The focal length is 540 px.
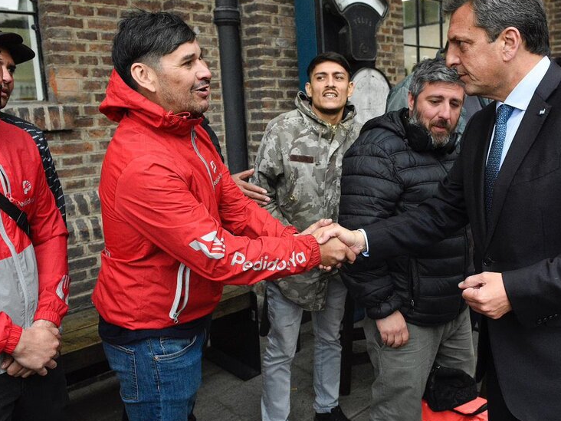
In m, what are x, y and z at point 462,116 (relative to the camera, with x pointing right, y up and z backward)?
(0.96, 0.50, -2.80)

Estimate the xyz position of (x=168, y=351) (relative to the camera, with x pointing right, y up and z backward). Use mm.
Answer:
(-432, -545, -2101)

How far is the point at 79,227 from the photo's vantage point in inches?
151

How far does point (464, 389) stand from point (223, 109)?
3061mm

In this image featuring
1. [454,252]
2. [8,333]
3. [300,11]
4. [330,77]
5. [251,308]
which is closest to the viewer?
[8,333]

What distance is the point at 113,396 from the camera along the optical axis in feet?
12.8

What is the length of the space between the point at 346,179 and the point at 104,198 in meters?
1.08

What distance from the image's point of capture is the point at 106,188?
207cm

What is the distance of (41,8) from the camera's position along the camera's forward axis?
3.79 meters

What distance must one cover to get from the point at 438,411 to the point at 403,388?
0.85 ft

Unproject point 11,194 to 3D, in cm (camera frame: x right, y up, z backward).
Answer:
(-101, 6, -207)

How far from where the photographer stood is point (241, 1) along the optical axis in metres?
4.66

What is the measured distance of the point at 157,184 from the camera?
6.25ft

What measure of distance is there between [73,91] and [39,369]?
2.41 m

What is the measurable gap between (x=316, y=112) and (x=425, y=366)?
159 centimetres

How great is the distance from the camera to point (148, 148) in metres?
1.98

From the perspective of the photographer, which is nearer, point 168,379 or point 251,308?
point 168,379

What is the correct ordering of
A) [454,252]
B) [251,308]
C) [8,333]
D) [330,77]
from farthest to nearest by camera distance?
[251,308] → [330,77] → [454,252] → [8,333]

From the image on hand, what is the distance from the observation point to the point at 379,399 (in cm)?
243

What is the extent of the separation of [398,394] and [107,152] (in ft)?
5.27

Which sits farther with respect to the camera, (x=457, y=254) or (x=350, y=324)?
(x=350, y=324)

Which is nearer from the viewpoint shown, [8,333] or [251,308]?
[8,333]

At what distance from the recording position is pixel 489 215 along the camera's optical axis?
1759 mm
